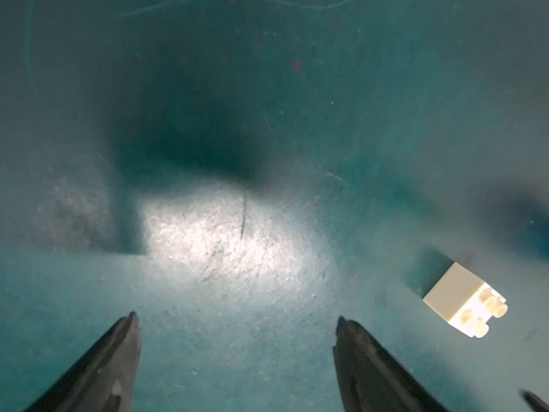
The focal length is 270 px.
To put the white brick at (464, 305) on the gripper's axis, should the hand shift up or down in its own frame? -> Down
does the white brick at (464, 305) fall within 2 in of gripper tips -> No
